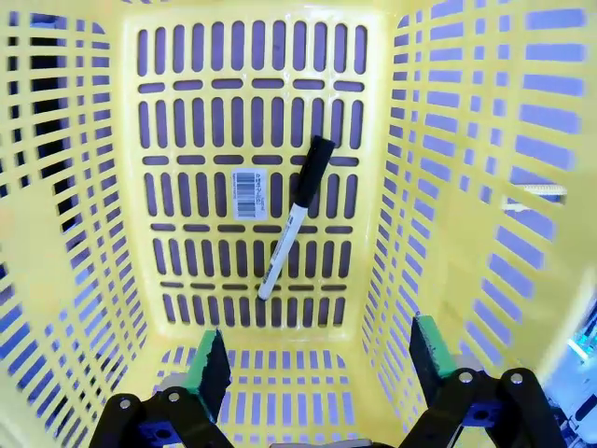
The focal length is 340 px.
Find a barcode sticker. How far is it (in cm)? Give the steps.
Location: (249, 182)
Edges: (249, 169), (249, 219)
Apparent span = 219 - 169 = 50 px
Real span ≈ 3.8 cm
Depth = focal length * real span / apparent span = 340 * 3.8 / 50 = 25.8 cm
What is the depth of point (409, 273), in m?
0.199
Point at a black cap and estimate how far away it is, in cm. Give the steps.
Location: (320, 151)
Edges: (298, 204), (325, 139)
Apparent span = sqrt((325 - 298)^2 + (204 - 139)^2) = 70 px
Real span ≈ 4.8 cm
Depth = focal length * real span / apparent span = 340 * 4.8 / 70 = 23.3 cm
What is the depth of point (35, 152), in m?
0.135
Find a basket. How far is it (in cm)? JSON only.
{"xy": [452, 212], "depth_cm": 15.1}
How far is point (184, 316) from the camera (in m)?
0.288
